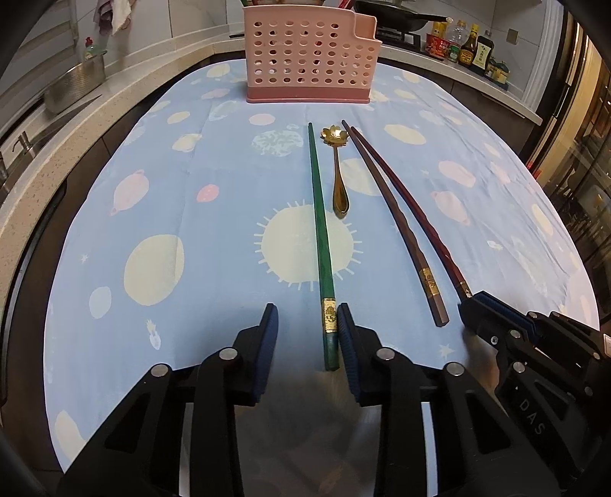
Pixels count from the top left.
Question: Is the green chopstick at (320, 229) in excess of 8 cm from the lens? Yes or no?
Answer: Yes

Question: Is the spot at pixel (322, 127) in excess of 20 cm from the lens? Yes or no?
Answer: Yes

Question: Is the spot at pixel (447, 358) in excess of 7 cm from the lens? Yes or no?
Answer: Yes

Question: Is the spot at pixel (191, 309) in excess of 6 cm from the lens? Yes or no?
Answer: Yes

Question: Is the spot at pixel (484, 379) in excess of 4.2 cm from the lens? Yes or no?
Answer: Yes

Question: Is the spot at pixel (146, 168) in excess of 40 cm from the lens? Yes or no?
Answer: No

